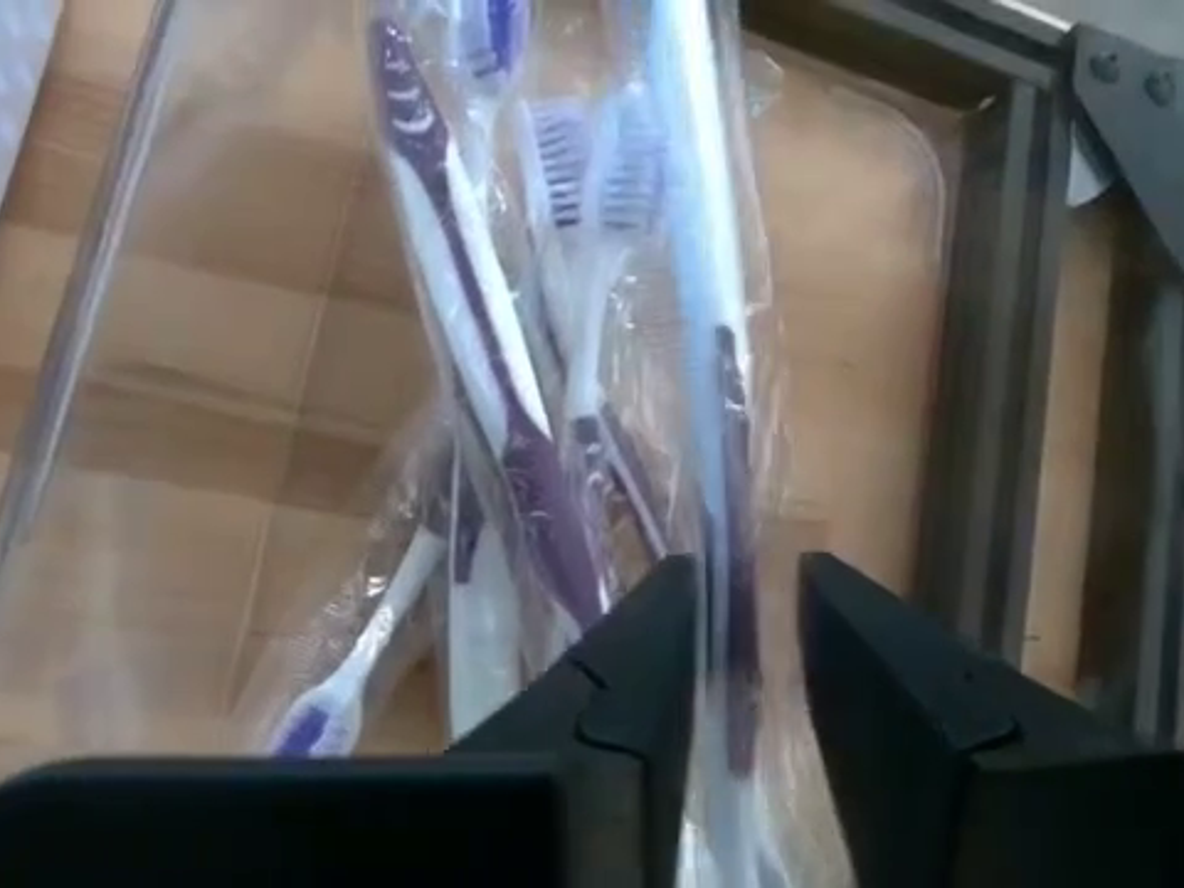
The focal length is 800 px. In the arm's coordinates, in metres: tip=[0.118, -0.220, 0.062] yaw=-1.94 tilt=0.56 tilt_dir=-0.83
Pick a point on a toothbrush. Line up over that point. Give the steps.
Toothbrush: pixel (455, 262)
Going straight down, the gripper lands at: (642, 568)
Error right in the picture ≈ -0.042 m
Error up in the picture ≈ 0.054 m
Picture right, in the arm's axes = (cos(yaw), sin(yaw)) = (cos(-1.94), sin(-1.94)) = (-0.361, -0.933)
Picture up, in the arm's axes = (-sin(yaw), cos(yaw)) = (0.933, -0.361)
Move = error right × picture right + error up × picture up = -0.042 × (-0.361, -0.933) + 0.054 × (0.933, -0.361) = (0.066, 0.020) m
Goal = tip + move = (0.118, -0.220) + (0.066, 0.020) = (0.184, -0.200) m
Distance to move = √(0.066² + 0.020²) = 0.069 m
Lined up before the move (within 0.02 m)? 0.069 ≥ 0.02, so no
